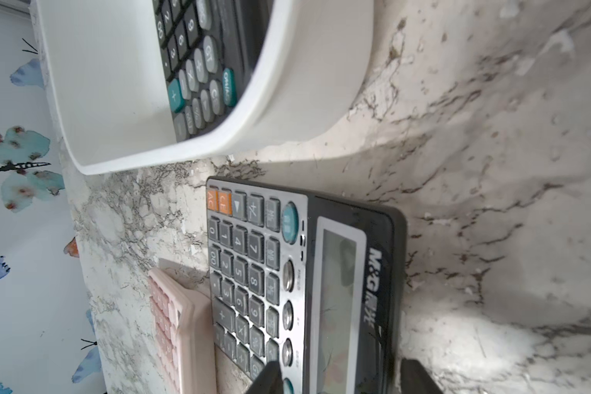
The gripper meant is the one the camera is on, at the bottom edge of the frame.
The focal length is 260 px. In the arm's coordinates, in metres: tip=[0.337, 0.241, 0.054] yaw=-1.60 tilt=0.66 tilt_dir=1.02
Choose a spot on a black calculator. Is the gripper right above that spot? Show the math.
Black calculator: pixel (211, 33)
Going straight down, the gripper lands at: (355, 358)
Offset right in the image: about -0.083 m
Offset up in the image: about 0.137 m
Image right, in the arm's axes = (cos(yaw), sin(yaw)) = (cos(-1.60), sin(-1.60)) = (-0.029, -1.000)
Image up, in the arm's axes = (-sin(yaw), cos(yaw)) = (1.000, -0.029)
Move = offset right * image right + offset up * image up = -0.083 * (-0.029, -1.000) + 0.137 * (1.000, -0.029) = (0.139, 0.079) m
Goal = tip + move = (0.337, 0.241) + (0.139, 0.079) = (0.476, 0.320) m
Length of the move = sqrt(0.139^2 + 0.079^2) = 0.160 m
Lined up (within 0.02 m)? 0.160 >= 0.02, so no
